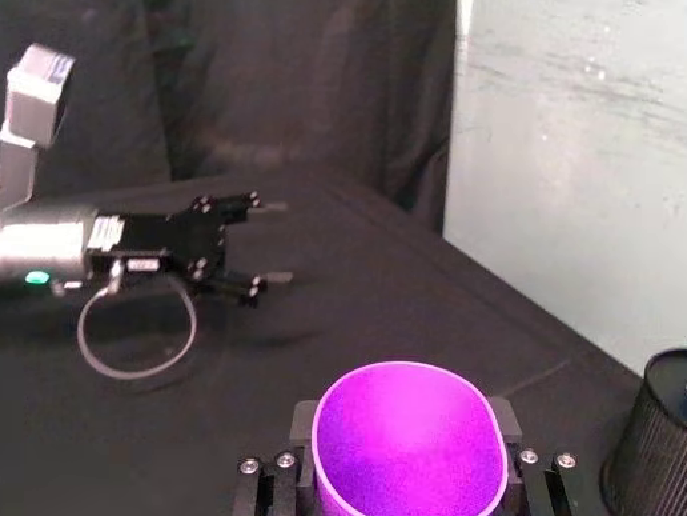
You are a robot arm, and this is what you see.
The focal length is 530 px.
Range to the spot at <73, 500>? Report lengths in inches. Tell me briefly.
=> Measured from the camera, the spot at <73, 500> is 13.5 in away.
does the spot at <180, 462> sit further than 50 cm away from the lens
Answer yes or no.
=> No
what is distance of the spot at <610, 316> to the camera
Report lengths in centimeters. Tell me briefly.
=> The spot at <610, 316> appears at a camera distance of 78.4 cm.
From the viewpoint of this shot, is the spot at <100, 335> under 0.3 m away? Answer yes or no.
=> No
